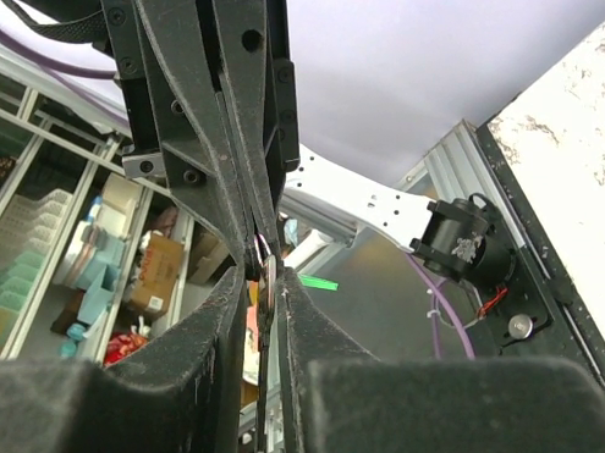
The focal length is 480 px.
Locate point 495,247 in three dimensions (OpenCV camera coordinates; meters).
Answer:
(0.233, 0.025, 0.591)

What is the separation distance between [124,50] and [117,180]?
2.669 meters

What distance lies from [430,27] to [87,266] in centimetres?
202.8

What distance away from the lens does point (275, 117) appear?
0.197 m

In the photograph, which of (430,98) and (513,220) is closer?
(513,220)

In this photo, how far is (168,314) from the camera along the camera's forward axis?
2309 mm

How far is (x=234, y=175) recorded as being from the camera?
15.0cm

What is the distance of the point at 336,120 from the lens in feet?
2.639

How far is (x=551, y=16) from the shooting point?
2.268ft

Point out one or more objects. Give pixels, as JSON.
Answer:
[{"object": "keys", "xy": [269, 285]}]

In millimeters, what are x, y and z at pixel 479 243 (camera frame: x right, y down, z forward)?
(204, 19, 564)

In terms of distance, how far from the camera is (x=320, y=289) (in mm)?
974

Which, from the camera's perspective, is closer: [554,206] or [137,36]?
[137,36]

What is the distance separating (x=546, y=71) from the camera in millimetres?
754

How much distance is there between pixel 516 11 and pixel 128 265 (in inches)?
81.65

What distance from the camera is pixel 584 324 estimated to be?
0.525 metres

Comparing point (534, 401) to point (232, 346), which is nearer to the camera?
point (534, 401)

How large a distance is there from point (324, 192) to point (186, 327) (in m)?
0.468
